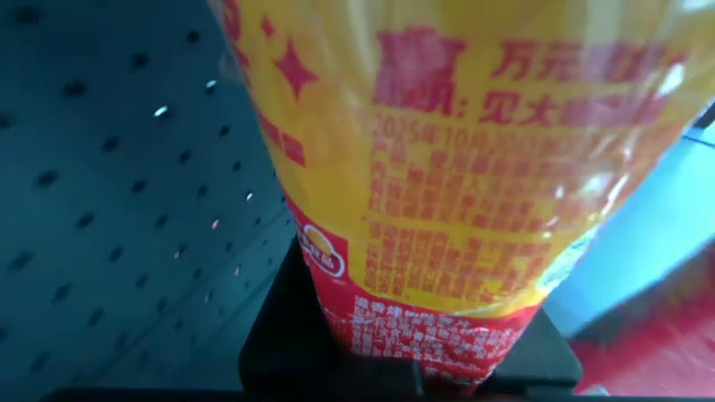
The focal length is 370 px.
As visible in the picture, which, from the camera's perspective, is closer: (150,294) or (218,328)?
(150,294)

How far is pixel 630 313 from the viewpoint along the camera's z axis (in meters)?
0.29

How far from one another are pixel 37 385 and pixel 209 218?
10.5 centimetres

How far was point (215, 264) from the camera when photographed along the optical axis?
230 mm

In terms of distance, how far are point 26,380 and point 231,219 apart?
0.12m

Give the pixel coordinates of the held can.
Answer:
(448,168)

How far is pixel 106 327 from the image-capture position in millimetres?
182

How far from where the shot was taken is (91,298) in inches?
6.59

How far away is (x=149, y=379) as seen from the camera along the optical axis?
225 millimetres

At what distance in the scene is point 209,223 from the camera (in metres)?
0.21

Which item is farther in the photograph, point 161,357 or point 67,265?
point 161,357

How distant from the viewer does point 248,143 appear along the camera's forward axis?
0.21m

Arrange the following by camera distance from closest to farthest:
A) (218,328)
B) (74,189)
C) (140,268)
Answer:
1. (74,189)
2. (140,268)
3. (218,328)

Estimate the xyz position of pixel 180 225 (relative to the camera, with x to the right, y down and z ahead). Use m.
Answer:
(-0.093, 0.010, 0.193)

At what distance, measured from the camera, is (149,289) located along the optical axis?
0.19m

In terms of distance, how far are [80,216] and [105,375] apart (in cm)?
10.2

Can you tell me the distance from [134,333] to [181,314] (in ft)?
0.10

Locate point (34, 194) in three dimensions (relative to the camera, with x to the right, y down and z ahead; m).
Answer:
(-0.118, -0.004, 0.132)
